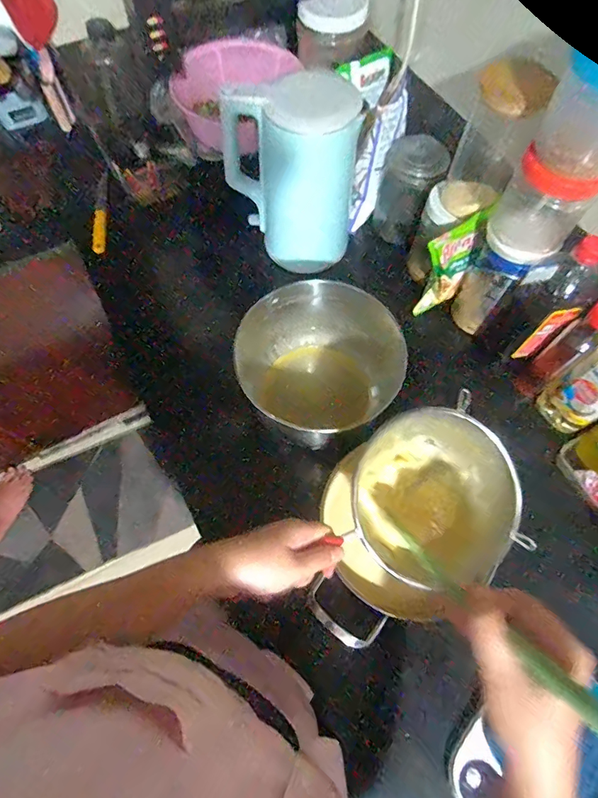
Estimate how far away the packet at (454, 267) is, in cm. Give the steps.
Edges: (492, 206), (414, 316)
True span ≈ 21.0 cm
Apparent span = √((492 − 414)² + (316 − 206)²) = 135 px
Focal length ≈ 430 px
Depth = focal length × true span / apparent span = 430 × 21.0 / 135 = 66.9 cm
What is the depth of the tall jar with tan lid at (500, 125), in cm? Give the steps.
Edges: (529, 58), (449, 220)
True span ≈ 22.8 cm
Apparent span = √((529 − 449)² + (220 − 58)²) = 181 px
Depth = focal length × true span / apparent span = 430 × 22.8 / 181 = 54.2 cm
